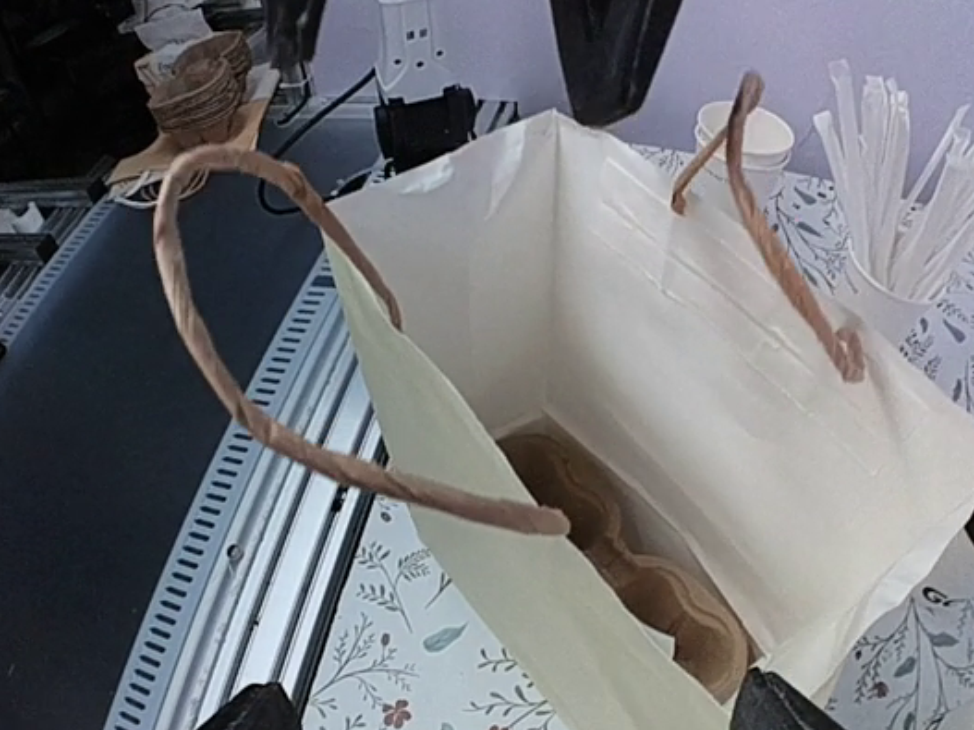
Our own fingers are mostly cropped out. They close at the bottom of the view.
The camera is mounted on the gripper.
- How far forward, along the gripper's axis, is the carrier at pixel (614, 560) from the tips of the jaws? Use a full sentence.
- The along-axis distance from the fingertips to the carrier at pixel (614, 560) works out to 22.3 cm.
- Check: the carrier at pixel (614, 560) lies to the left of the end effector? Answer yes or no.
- No
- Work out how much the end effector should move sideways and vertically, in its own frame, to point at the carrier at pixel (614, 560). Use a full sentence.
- To center the carrier at pixel (614, 560) on the tool axis, the gripper moves 6.6 cm right and 15.6 cm down.
